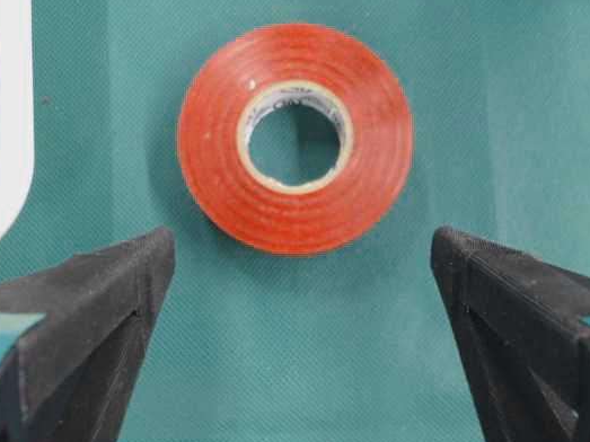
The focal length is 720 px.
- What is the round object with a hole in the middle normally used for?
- Sticking or wrapping things
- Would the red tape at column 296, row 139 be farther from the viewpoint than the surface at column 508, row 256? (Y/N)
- Y
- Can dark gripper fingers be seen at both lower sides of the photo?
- Yes, there is a dark finger on each lower side.
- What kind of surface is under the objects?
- A teal, cloth-like surface
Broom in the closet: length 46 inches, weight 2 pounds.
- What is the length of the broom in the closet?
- 46 inches
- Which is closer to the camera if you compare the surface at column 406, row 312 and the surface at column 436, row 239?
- the surface at column 436, row 239
